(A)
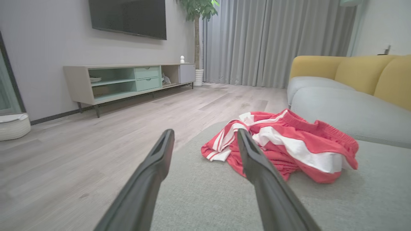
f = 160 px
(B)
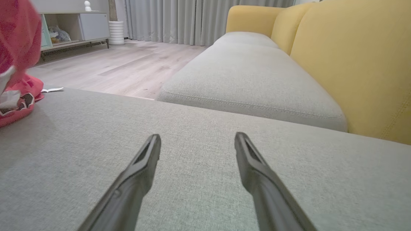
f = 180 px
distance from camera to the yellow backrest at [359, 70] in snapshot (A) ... 155 centimetres
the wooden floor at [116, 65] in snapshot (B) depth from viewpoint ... 201 centimetres
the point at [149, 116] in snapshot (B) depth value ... 31 centimetres
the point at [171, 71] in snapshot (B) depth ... 195 centimetres
